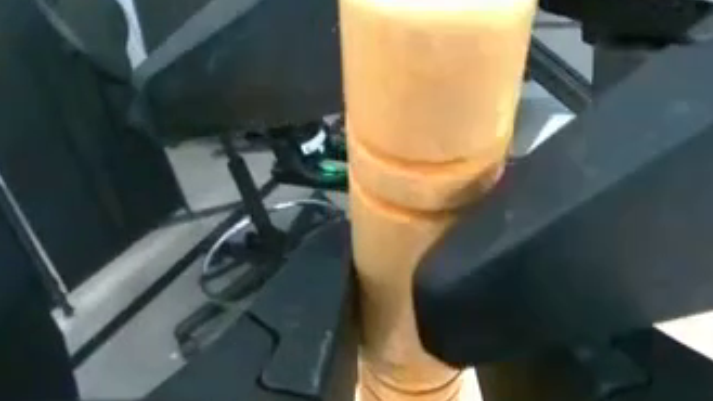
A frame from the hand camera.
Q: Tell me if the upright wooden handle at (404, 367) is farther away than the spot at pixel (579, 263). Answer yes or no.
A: yes
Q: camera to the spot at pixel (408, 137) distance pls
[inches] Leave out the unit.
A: 2.6
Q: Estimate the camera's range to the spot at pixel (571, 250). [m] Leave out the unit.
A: 0.068
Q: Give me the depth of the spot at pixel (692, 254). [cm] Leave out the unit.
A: 7.4
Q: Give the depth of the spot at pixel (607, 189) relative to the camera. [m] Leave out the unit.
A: 0.065
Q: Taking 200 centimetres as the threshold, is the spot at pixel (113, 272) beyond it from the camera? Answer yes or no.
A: yes
